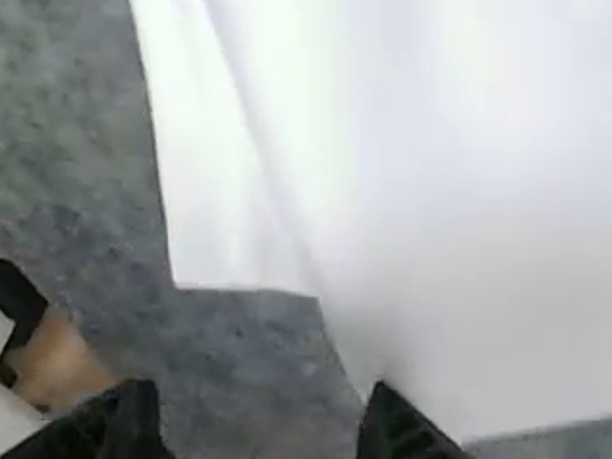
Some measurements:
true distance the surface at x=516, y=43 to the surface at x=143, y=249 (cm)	7.7
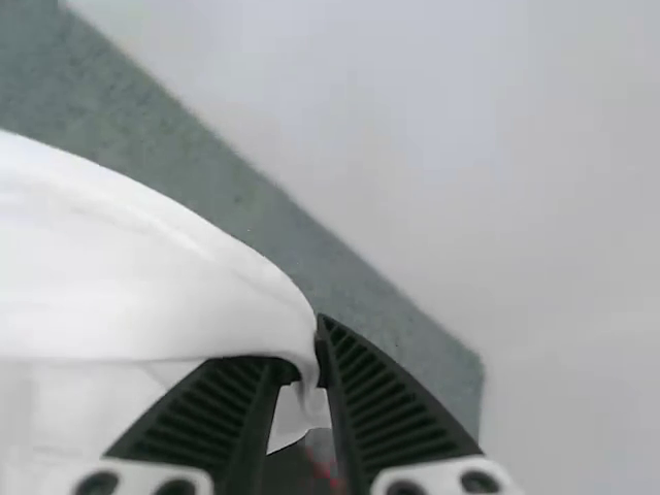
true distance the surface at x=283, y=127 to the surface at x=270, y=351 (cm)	37.9
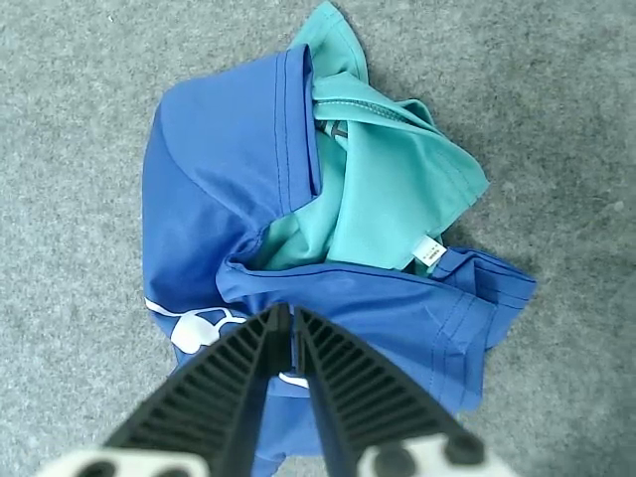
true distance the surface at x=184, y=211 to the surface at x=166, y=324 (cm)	6.8
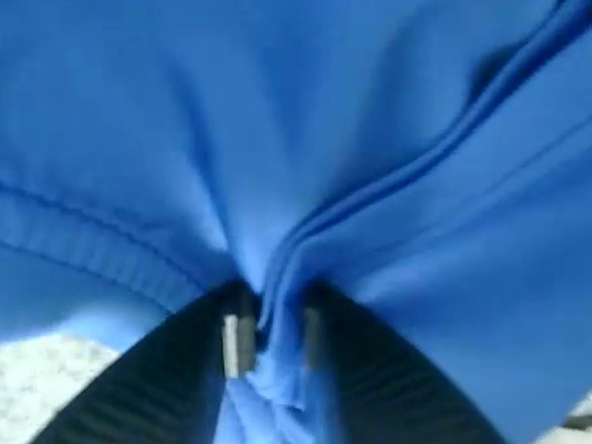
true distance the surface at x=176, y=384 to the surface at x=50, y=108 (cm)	5.2
